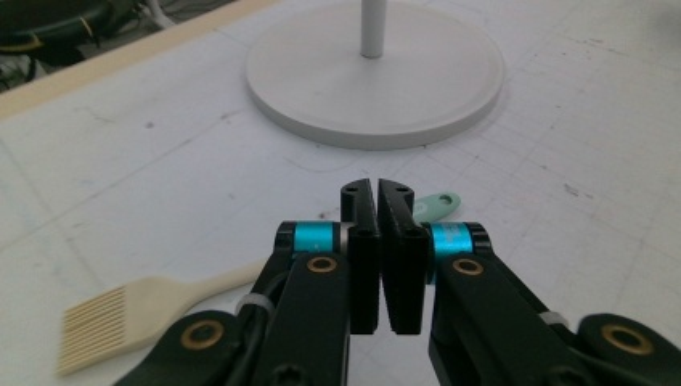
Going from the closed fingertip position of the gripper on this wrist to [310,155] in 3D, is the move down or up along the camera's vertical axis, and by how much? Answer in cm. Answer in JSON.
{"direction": "up", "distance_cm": 3.2}

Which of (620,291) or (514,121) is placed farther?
(514,121)

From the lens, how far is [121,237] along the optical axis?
0.623ft

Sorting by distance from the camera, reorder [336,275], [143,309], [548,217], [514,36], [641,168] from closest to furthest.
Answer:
[336,275] < [143,309] < [548,217] < [641,168] < [514,36]

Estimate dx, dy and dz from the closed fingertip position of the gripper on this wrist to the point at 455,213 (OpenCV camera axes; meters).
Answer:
(0.055, 0.004, 0.082)

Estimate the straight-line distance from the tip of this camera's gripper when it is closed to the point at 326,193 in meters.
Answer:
0.095

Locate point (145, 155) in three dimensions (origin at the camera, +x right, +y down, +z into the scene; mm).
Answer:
(-131, -25, 233)

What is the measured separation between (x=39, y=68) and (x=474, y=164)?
1.161 meters

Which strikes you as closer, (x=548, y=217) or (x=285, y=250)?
(x=285, y=250)

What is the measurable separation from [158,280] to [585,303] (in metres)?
0.204

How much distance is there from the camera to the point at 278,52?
11.54 inches

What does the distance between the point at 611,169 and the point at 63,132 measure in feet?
1.215

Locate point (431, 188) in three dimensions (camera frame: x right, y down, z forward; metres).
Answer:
(0.054, -0.002, 0.207)

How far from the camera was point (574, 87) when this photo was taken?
10.63 inches

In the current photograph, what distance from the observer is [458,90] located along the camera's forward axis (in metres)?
0.251

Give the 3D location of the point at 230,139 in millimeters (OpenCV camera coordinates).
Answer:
(-76, -37, 241)

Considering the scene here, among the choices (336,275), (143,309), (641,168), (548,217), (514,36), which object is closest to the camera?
(336,275)

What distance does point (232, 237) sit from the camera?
0.188m

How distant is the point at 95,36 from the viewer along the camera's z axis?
0.874 metres

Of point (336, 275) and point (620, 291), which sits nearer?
point (336, 275)

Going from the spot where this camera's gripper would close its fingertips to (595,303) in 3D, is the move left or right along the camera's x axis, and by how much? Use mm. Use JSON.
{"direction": "right", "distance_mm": 108}

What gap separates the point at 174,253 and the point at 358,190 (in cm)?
12.9

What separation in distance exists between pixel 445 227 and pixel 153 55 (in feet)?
1.106

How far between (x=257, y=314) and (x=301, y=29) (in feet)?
1.019

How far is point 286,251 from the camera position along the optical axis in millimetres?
80

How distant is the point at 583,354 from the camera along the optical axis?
0.053 meters

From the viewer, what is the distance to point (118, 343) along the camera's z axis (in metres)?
0.150
